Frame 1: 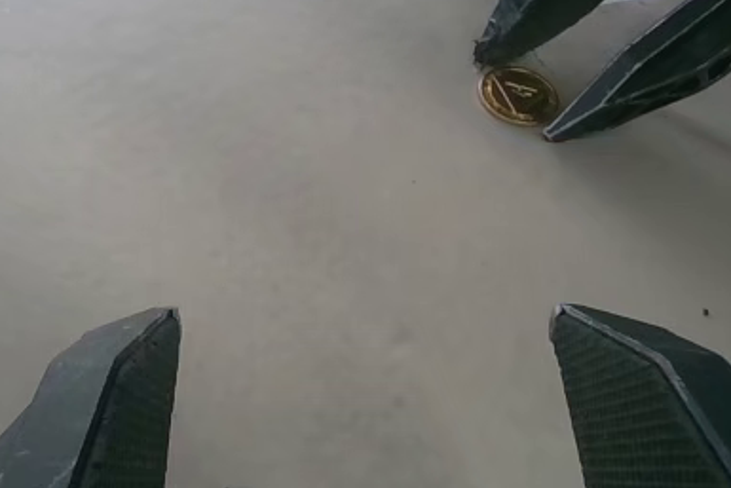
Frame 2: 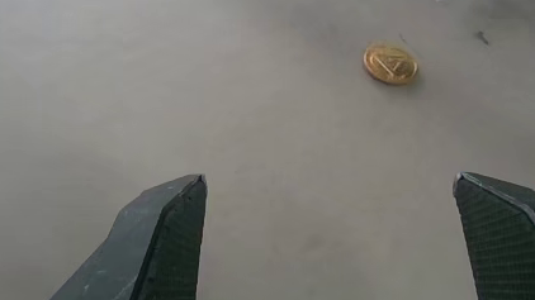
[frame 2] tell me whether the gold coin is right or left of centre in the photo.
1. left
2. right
2

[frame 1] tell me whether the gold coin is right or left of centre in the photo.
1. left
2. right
2

